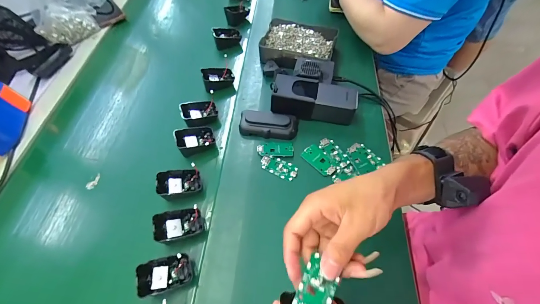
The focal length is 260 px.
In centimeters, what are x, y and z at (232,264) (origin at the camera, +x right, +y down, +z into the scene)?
(-5.3, 16.2, 37.8)

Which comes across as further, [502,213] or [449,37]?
[449,37]

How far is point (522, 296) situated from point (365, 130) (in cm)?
32.5

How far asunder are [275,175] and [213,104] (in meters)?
0.201

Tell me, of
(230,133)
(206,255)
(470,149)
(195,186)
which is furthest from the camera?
(230,133)

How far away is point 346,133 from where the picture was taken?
0.498m

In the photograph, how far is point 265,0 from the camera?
0.742 metres

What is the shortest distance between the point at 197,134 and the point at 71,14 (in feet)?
1.761

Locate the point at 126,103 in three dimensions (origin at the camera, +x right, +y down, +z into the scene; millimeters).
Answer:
(-316, -107, 576)

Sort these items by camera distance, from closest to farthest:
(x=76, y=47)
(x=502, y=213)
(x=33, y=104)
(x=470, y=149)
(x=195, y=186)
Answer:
(x=502, y=213) < (x=470, y=149) < (x=195, y=186) < (x=33, y=104) < (x=76, y=47)

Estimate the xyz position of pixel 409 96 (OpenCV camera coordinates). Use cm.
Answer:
(39.8, -15.7, 74.8)

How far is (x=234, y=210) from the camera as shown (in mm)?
418

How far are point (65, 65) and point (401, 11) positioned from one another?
80.3cm

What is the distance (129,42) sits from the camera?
30.69 inches

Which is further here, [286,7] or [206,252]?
[286,7]

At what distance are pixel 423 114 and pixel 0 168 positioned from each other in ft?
3.572

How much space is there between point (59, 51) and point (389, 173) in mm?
812

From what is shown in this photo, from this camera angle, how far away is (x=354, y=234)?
0.246 m

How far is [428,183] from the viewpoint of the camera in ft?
0.990

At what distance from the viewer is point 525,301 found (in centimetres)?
21.8

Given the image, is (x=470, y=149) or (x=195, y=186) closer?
(x=470, y=149)

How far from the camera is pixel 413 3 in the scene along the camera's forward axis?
50.0 cm

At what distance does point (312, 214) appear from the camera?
25.9 cm
